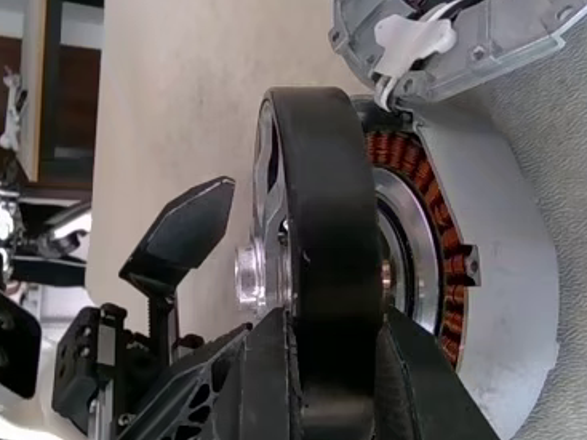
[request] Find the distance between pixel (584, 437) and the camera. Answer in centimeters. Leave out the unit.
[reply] 12.7
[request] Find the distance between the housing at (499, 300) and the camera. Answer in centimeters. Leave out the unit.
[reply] 12.9
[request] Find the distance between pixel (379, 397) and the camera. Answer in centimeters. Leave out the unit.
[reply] 8.5
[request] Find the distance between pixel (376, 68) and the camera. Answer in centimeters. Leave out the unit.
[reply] 14.7
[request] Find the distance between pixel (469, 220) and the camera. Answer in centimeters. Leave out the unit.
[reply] 12.9
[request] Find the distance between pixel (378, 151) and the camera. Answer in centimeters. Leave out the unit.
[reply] 14.4
